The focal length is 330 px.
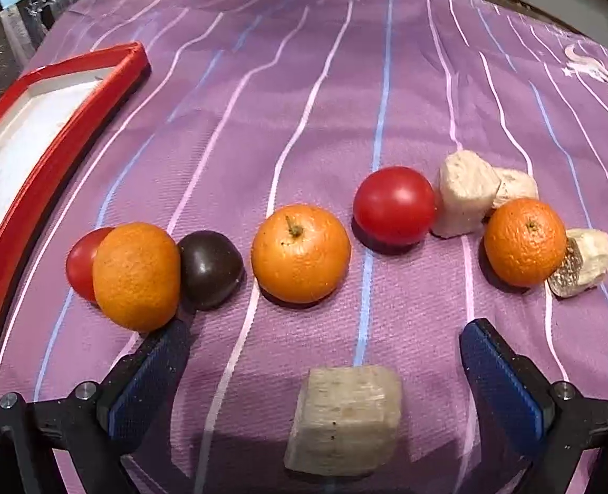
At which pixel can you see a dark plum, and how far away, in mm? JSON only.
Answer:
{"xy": [210, 269], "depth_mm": 110}

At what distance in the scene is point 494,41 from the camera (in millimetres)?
246

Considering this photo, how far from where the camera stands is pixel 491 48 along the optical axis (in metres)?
0.235

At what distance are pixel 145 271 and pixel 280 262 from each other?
42mm

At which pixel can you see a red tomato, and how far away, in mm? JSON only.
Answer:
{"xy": [81, 264], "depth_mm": 102}

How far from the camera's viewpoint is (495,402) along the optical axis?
0.076m

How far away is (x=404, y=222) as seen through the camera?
0.114m

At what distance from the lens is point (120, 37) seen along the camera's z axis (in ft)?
0.811

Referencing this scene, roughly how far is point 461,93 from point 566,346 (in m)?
0.166

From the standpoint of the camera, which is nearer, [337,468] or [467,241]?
[337,468]

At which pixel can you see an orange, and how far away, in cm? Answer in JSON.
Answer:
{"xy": [136, 275], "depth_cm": 8.6}

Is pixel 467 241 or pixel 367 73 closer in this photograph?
pixel 467 241

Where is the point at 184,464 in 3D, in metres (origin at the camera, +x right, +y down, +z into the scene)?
(-0.042, 0.076, 0.089)

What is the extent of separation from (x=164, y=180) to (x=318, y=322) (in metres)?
0.105

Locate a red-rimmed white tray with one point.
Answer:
(37, 165)

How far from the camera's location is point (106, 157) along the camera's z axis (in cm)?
17.0

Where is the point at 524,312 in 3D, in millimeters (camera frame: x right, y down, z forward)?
(90, 29, 109)

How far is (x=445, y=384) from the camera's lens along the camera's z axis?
9.9cm

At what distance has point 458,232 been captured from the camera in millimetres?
125

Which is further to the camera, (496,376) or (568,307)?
(568,307)

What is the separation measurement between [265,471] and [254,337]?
49 millimetres
